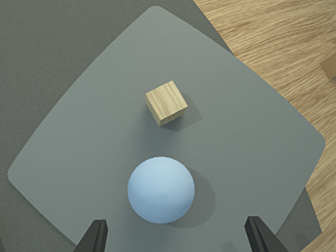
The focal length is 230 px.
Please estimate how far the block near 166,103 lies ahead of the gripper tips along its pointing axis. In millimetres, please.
The block near 166,103 is 155 millimetres ahead.
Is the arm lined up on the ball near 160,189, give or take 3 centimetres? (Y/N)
N.
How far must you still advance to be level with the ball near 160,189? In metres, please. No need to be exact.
0.07 metres more.
